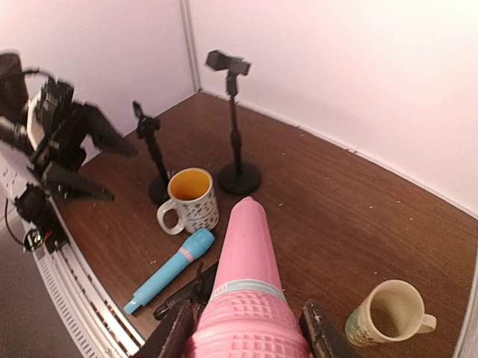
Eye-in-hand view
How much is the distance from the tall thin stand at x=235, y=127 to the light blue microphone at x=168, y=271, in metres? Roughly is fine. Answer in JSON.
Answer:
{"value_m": 0.32}
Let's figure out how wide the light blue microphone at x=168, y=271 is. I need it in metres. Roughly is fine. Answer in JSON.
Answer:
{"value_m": 0.03}
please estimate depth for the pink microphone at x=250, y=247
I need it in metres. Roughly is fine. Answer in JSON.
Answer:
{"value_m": 0.13}
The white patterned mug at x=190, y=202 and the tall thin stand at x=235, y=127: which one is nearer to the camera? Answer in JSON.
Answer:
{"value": "white patterned mug"}
